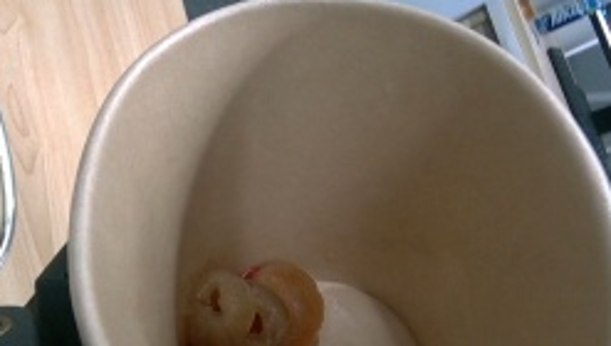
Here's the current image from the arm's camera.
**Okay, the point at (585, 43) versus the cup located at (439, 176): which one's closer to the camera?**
the cup located at (439, 176)

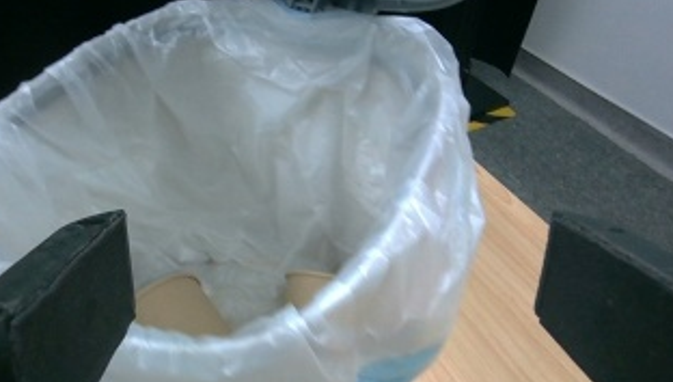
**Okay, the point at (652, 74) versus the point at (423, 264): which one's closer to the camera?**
the point at (423, 264)

